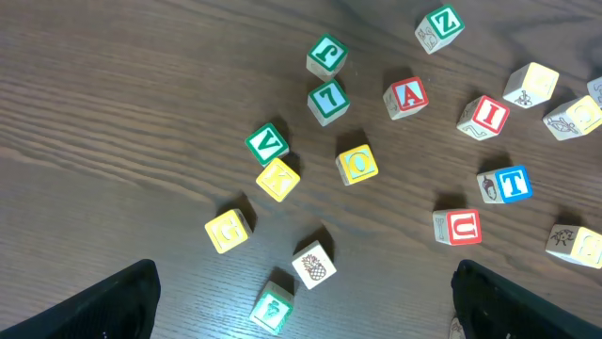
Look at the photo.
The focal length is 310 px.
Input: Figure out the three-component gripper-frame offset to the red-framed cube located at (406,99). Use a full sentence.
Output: To bring the fingertips to the red-framed cube located at (406,99), the gripper must move 99 millimetres right, 5 millimetres up and 220 millimetres forward.
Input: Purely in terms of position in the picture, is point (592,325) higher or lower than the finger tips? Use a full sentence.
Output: In the picture, point (592,325) appears lower than the finger tips.
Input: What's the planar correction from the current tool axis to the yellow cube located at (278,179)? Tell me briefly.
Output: Move 22 millimetres left and 59 millimetres down.
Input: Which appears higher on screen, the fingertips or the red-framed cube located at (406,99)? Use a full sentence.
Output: In the photo, the red-framed cube located at (406,99) appears higher than the fingertips.
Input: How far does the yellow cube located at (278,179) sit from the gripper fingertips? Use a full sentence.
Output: The straight-line distance between the gripper tips and the yellow cube located at (278,179) is 187 millimetres.
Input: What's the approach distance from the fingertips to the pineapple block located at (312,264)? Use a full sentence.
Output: Projected onto the approach axis, the distance from the fingertips to the pineapple block located at (312,264) comes to 137 millimetres.
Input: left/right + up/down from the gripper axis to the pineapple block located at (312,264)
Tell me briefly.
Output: The gripper should go 9 millimetres right and 123 millimetres down.
